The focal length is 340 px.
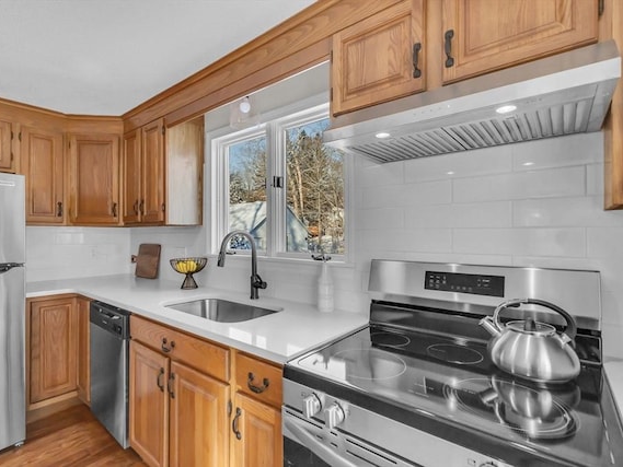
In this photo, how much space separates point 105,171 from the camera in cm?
287

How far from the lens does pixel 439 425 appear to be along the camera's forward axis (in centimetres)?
76

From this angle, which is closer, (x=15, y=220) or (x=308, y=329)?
(x=308, y=329)

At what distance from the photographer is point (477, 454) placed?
0.71 metres

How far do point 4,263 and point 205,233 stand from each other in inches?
46.7

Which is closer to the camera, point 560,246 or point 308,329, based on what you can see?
point 560,246

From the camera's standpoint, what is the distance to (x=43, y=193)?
2.65 metres

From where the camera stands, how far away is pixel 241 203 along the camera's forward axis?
2.52m

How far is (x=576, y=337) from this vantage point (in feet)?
3.57

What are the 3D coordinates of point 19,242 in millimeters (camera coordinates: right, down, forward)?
(-1794, 53, 2088)

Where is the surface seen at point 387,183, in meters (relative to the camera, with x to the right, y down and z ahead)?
(0.35, -0.23, 1.59)

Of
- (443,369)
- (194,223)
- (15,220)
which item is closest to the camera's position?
(443,369)

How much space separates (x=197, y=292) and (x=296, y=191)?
941mm

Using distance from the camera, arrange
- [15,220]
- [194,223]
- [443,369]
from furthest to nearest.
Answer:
1. [194,223]
2. [15,220]
3. [443,369]

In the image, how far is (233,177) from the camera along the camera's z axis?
8.45ft

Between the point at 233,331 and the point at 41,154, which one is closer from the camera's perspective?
the point at 233,331

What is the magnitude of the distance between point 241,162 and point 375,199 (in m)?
1.25

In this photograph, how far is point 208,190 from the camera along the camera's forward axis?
261cm

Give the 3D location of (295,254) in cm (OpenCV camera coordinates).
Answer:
(-10, 13, 211)

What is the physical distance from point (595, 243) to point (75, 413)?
3.22m

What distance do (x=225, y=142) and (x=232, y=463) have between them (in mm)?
2046

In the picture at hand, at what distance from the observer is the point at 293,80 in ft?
6.56

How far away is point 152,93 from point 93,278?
1753 millimetres
